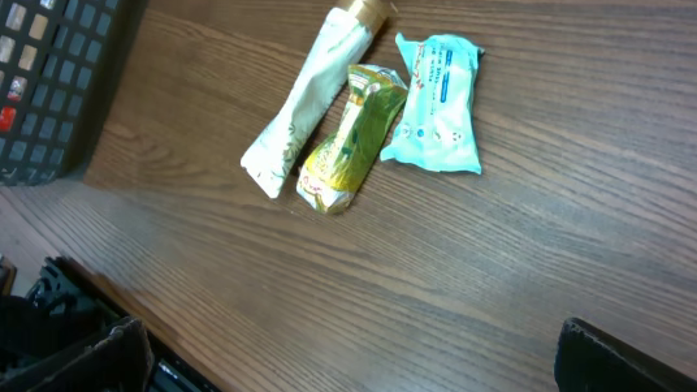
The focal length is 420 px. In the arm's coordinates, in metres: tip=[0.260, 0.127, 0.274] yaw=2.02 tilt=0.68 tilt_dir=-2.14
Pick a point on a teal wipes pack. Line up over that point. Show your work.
Teal wipes pack: pixel (433, 141)
Spot straight below the gripper: (483, 272)
Gap right in the picture ≈ -0.035 m
Gap up in the picture ≈ 0.110 m
Picture right, in the arm's axes = (cos(yaw), sin(yaw)) = (cos(2.02), sin(2.02)) = (-0.434, 0.901)
Picture up, in the arm's axes = (-sin(yaw), cos(yaw)) = (-0.901, -0.434)
Move = gap right · picture right + gap up · picture up = -0.035 · (-0.434, 0.901) + 0.110 · (-0.901, -0.434) = (-0.084, -0.079) m
Goal = tip + move = (0.260, 0.127) + (-0.084, -0.079) = (0.176, 0.048) m
Length of the move = √((-0.084)² + (-0.079)²) = 0.115 m
Lined up to begin with (within 0.02 m)? 0.115 ≥ 0.02, so no
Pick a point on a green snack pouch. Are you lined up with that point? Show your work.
Green snack pouch: pixel (341, 160)
Spot straight below the gripper: (483, 272)
Gap right in the picture ≈ -0.112 m
Gap up in the picture ≈ 0.094 m
Picture right, in the arm's axes = (cos(yaw), sin(yaw)) = (cos(2.02), sin(2.02)) = (-0.434, 0.901)
Picture up, in the arm's axes = (-sin(yaw), cos(yaw)) = (-0.901, -0.434)
Move = gap right · picture right + gap up · picture up = -0.112 · (-0.434, 0.901) + 0.094 · (-0.901, -0.434) = (-0.036, -0.142) m
Goal = tip + move = (0.260, 0.127) + (-0.036, -0.142) = (0.224, -0.015) m
Length of the move = √((-0.036)² + (-0.142)²) = 0.146 m
Lined up (within 0.02 m)? 0.146 ≥ 0.02, so no
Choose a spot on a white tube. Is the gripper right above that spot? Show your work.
White tube: pixel (358, 14)
Spot straight below the gripper: (483, 272)
Gap right in the picture ≈ -0.102 m
Gap up in the picture ≈ 0.236 m
Picture right, in the arm's axes = (cos(yaw), sin(yaw)) = (cos(2.02), sin(2.02)) = (-0.434, 0.901)
Picture up, in the arm's axes = (-sin(yaw), cos(yaw)) = (-0.901, -0.434)
Move = gap right · picture right + gap up · picture up = -0.102 · (-0.434, 0.901) + 0.236 · (-0.901, -0.434) = (-0.168, -0.194) m
Goal = tip + move = (0.260, 0.127) + (-0.168, -0.194) = (0.092, -0.067) m
Length of the move = √((-0.168)² + (-0.194)²) = 0.257 m
Lined up (within 0.02 m)? 0.257 ≥ 0.02, so no
